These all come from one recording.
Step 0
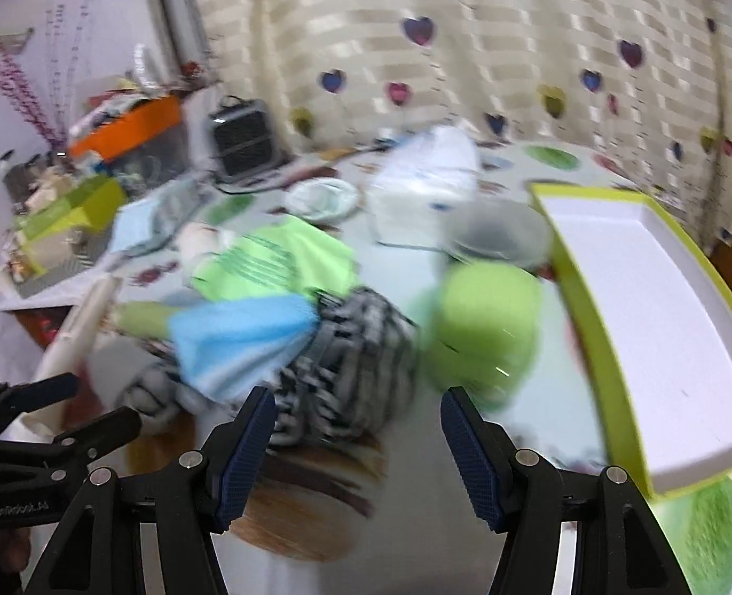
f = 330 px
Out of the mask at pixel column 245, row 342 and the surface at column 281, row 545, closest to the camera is the surface at column 281, row 545.
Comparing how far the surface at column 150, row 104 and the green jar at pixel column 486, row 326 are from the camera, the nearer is the green jar at pixel column 486, row 326.
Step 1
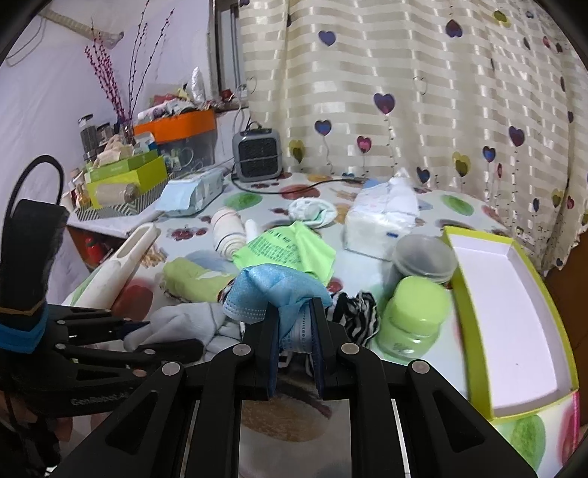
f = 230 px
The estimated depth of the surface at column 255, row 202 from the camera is 18.2 inches.
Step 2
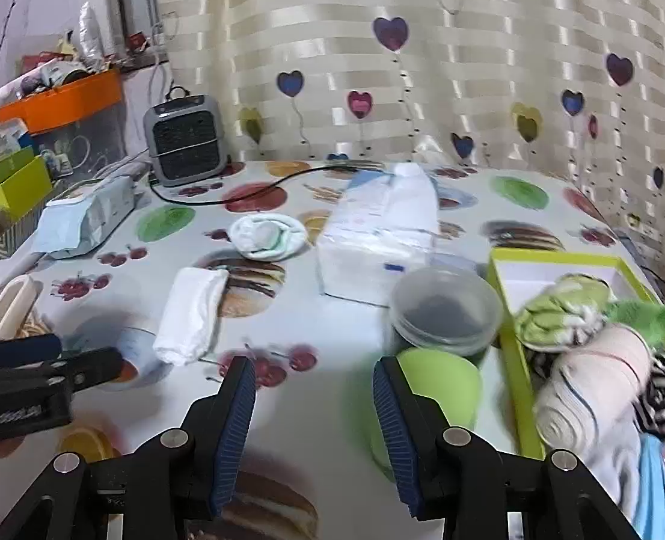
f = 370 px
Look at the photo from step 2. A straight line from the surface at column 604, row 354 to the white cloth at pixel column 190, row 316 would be 10.8 inches long.
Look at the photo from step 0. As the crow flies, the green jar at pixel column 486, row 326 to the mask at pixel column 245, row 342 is 4.6 inches.
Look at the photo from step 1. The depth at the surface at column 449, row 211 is 15.9 inches.
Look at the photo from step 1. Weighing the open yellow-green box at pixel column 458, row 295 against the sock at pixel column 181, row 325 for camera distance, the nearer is the sock.
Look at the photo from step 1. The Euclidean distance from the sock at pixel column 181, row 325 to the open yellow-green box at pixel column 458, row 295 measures 10.6 inches.
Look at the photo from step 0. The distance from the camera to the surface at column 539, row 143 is 17.6 inches.
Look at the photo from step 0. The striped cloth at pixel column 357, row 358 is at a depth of 6.2 inches.
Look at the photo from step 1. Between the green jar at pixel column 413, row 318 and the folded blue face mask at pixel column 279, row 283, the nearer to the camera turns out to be the folded blue face mask.
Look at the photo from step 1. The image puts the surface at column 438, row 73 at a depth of 15.9 inches.
